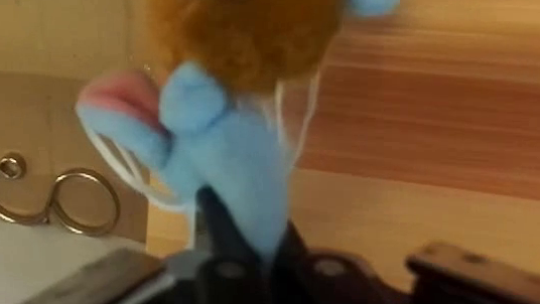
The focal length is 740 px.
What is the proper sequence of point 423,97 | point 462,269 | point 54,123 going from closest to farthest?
point 462,269
point 423,97
point 54,123

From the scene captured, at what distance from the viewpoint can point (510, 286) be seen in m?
0.125

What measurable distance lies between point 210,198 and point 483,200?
0.313ft

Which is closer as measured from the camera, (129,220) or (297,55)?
(297,55)

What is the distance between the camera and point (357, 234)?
0.733 ft

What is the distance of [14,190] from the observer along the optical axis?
350 mm

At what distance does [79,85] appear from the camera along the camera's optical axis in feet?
1.062

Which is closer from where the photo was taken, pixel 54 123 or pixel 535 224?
pixel 535 224

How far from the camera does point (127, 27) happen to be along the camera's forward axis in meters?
0.310

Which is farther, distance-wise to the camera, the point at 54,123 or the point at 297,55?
the point at 54,123

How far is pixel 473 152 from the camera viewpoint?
0.212 metres

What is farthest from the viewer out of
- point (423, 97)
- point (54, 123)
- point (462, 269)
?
point (54, 123)

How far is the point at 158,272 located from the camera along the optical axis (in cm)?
12.0

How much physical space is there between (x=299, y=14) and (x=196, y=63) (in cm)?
2.2

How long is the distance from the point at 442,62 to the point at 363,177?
0.038m

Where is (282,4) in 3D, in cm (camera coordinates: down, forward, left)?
(-2.8, 14.6, -0.2)

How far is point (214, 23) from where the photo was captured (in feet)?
0.469

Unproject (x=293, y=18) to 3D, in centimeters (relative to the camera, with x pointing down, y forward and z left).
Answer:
(-2.6, 14.7, -0.4)

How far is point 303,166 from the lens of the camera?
0.719 feet

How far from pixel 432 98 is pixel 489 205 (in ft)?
0.111

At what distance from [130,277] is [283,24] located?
0.058 metres

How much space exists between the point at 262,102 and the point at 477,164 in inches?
3.34

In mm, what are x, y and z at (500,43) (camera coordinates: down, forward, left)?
(-27, 202, -57)
